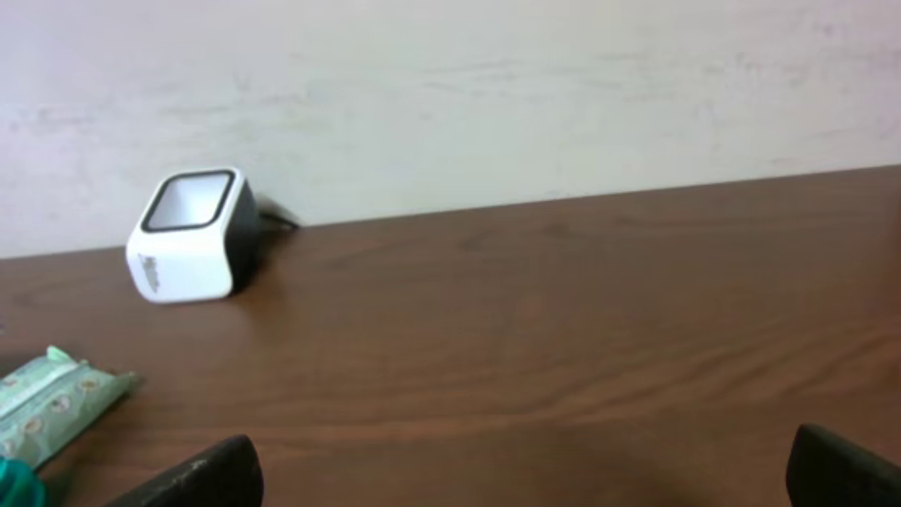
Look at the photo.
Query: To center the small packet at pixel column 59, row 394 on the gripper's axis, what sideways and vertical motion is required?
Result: Left by 29.5 cm; down by 13.0 cm.
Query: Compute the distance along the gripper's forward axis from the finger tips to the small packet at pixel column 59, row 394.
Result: 20.4 cm.
